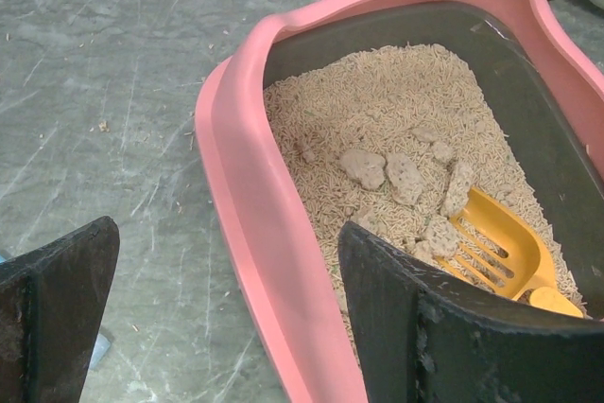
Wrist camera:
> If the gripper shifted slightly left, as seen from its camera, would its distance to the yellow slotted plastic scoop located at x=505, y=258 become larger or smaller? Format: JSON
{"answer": "larger"}
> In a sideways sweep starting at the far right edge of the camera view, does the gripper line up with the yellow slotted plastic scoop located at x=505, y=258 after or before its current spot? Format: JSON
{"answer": "before"}
